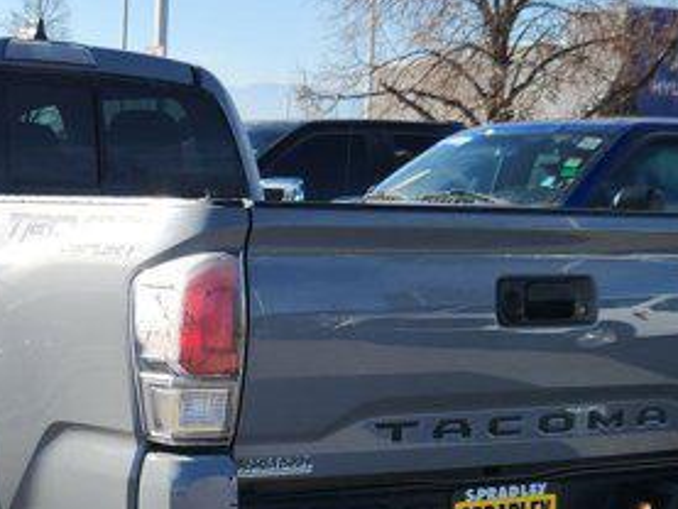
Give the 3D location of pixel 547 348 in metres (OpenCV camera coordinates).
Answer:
(0.50, 0.23, 3.73)

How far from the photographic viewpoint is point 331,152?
13781 millimetres

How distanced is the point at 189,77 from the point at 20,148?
754mm

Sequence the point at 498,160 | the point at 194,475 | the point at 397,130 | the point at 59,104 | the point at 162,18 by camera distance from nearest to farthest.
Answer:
the point at 194,475 < the point at 59,104 < the point at 498,160 < the point at 397,130 < the point at 162,18

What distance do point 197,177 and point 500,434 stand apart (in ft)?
6.97

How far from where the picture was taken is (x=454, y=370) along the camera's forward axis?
3.57 meters

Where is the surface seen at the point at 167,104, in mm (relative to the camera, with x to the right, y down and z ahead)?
(-611, -537, 5446)

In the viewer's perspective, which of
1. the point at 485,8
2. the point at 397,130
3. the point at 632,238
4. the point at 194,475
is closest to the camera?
the point at 194,475

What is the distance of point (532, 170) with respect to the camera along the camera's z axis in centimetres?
858

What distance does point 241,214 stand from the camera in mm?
3201

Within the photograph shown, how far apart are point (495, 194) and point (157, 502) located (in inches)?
217

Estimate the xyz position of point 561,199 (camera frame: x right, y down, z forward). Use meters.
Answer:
(1.17, -0.29, 8.28)

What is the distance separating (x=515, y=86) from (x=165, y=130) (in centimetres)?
2613

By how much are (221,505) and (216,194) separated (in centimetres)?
245

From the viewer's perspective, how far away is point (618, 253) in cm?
389

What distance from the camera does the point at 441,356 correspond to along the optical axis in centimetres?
354

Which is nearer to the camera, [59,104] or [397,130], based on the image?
[59,104]

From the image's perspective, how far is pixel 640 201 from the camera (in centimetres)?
817

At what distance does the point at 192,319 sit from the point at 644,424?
1.41 metres

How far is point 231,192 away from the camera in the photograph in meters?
5.51

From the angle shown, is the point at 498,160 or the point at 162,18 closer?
the point at 498,160

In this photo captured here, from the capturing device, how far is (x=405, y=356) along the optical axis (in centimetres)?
347

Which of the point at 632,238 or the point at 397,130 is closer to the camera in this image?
the point at 632,238
